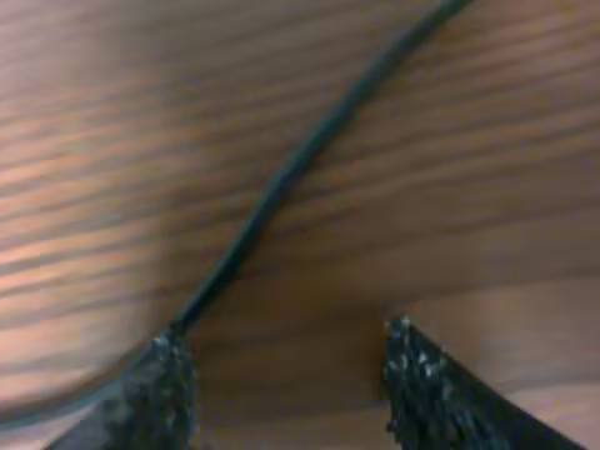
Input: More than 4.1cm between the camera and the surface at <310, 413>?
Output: yes
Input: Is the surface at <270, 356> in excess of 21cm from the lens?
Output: no
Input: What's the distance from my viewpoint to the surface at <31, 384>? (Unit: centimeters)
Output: 10.0cm
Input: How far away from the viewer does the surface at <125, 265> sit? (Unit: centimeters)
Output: 10.3cm
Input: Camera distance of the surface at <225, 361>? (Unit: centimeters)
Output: 10.1cm
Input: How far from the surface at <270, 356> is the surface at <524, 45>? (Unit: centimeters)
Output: 10.3cm
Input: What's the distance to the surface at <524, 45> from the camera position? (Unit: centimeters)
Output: 10.8cm
